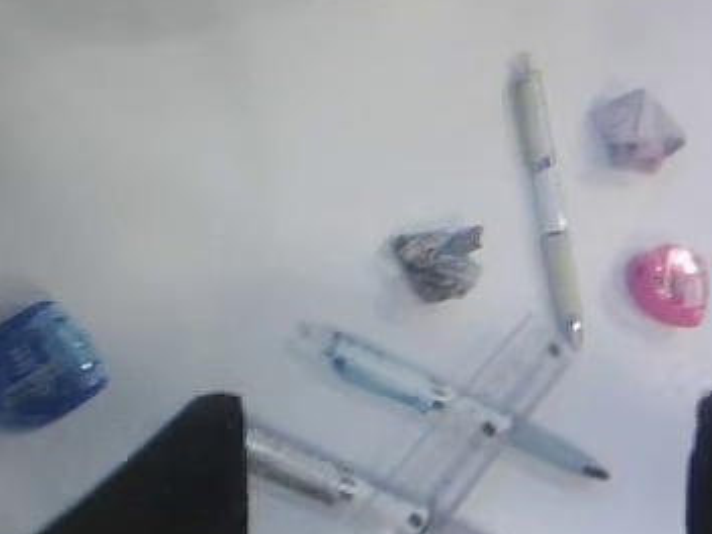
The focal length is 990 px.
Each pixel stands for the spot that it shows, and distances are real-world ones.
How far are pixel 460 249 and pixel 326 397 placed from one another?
84mm

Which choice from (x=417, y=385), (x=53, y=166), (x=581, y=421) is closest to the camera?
(x=53, y=166)

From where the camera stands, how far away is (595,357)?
453 millimetres

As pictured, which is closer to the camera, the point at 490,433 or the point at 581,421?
the point at 490,433

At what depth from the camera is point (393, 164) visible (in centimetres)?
43.2

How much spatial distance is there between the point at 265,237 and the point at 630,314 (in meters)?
0.183

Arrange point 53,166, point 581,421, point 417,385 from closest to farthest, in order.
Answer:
1. point 53,166
2. point 417,385
3. point 581,421

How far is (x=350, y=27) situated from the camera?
441 millimetres

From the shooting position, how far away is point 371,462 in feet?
1.289

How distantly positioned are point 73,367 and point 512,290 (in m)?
0.192

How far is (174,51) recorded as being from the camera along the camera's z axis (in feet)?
1.319

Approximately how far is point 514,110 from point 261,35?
127 millimetres

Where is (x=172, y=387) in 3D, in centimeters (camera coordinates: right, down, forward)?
(-6.5, 4.3, 36.9)

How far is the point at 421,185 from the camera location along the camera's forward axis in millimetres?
436

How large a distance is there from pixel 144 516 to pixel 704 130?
48.8 cm

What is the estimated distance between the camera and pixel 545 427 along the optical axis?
1.415 ft

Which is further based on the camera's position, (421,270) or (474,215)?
(474,215)

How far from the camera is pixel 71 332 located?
1.126 feet

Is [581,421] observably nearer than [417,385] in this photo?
No

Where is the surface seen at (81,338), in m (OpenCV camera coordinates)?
(-0.091, 0.023, 0.346)

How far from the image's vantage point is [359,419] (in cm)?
39.5

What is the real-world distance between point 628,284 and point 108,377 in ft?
0.810

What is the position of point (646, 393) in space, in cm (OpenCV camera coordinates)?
(13.6, 5.9, 46.0)
